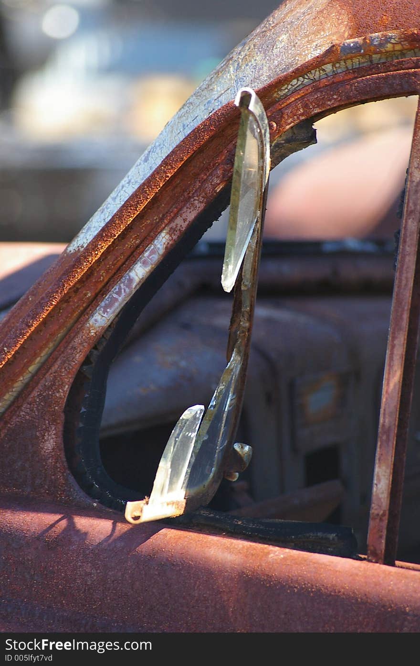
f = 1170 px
Q1. Tell me the distance between the camera and the broken glass shard at column 243, row 200. Reply in plain English.
A1. Looks like 938mm.

